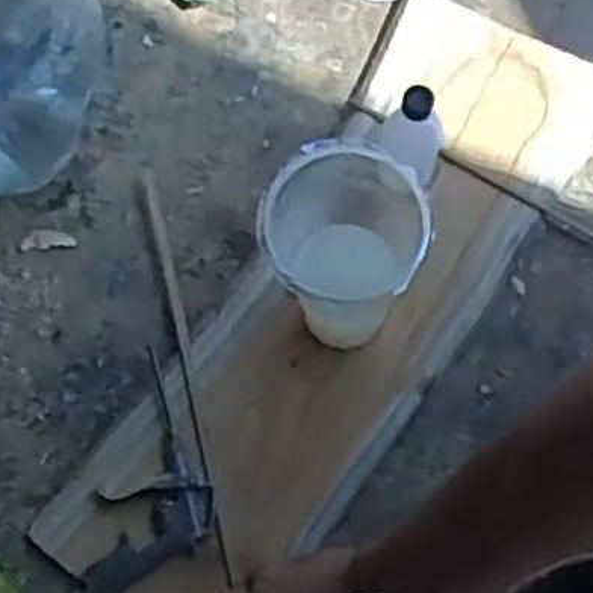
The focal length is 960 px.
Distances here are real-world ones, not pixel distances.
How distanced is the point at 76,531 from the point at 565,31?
1.724ft

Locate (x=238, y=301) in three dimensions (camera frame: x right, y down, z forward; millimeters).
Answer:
(-43, 4, 716)

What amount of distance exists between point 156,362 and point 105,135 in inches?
7.57

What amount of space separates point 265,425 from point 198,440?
48 millimetres

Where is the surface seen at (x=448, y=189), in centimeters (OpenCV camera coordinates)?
(11.3, -7.9, 71.8)

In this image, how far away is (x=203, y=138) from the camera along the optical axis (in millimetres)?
757

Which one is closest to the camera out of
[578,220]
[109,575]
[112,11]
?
[109,575]

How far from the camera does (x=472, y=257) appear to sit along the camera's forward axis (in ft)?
2.34

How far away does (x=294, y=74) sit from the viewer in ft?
2.53

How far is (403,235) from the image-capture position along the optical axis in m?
0.63

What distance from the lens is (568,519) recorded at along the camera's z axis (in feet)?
1.41

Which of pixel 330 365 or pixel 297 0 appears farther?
pixel 297 0

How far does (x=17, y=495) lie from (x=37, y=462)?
0.03 metres

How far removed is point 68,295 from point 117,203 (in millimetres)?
81

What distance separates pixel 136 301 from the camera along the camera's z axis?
719 mm

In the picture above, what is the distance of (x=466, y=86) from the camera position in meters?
0.77

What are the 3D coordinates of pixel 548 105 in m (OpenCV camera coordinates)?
(0.192, -0.145, 0.743)

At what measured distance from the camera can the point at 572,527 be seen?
0.43 meters

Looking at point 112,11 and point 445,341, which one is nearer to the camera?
point 445,341

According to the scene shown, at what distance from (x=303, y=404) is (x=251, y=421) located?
39 millimetres

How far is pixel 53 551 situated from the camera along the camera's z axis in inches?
25.65

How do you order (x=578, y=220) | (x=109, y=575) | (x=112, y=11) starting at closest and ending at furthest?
(x=109, y=575) < (x=578, y=220) < (x=112, y=11)

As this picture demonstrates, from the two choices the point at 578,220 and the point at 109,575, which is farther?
the point at 578,220
